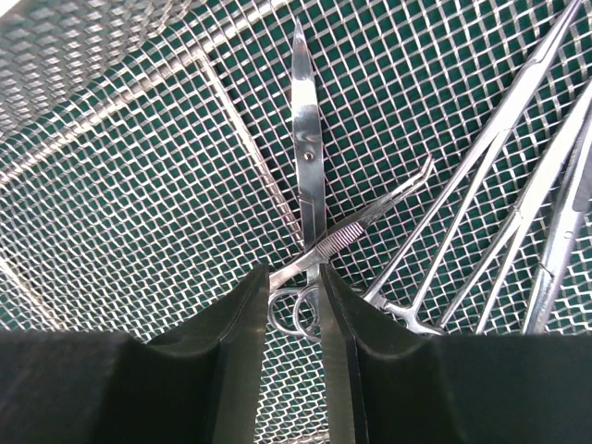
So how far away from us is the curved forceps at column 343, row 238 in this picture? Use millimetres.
~155 mm.
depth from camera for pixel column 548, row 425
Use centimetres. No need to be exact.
~3 cm.
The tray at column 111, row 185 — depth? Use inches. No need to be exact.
~7 in.
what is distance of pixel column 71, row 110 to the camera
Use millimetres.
~154 mm.
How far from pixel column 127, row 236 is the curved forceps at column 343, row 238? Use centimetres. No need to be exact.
~11 cm.
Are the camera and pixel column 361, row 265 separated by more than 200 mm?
Nope.
